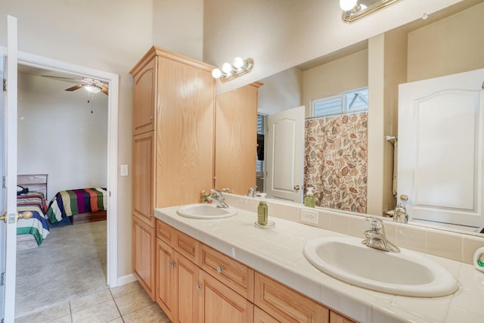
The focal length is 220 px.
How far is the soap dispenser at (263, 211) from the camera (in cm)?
136.7
